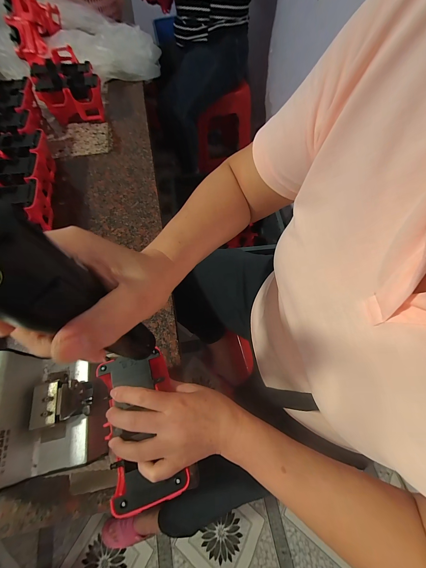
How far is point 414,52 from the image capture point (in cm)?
13.6

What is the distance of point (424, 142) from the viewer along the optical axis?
141 mm

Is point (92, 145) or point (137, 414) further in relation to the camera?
point (92, 145)

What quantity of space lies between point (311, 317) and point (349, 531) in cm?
20.1

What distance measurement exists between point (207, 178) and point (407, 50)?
208 millimetres

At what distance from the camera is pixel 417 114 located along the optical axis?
0.142 m

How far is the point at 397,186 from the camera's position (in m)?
0.155

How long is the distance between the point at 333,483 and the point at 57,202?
0.677m

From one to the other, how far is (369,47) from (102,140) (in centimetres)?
67.6

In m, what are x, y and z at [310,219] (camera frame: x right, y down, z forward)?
(0.089, -0.058, 0.210)

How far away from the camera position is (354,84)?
163mm

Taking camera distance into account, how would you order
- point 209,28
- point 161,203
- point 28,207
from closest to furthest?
point 28,207 < point 209,28 < point 161,203

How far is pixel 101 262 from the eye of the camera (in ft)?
0.436

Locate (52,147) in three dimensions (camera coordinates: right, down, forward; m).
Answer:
(-0.420, -0.357, 0.604)

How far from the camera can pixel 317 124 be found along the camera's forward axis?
7.52 inches

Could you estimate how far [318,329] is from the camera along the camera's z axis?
0.673 feet

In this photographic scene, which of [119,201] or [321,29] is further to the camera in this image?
[321,29]

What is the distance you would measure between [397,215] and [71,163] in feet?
2.319

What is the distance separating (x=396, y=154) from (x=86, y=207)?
566 millimetres

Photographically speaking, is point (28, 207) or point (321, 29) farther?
point (321, 29)

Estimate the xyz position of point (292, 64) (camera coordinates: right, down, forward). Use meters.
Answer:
(0.356, -0.980, 1.030)

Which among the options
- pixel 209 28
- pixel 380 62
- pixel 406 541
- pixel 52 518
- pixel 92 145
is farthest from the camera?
pixel 209 28

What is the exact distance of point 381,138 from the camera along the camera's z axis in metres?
0.155
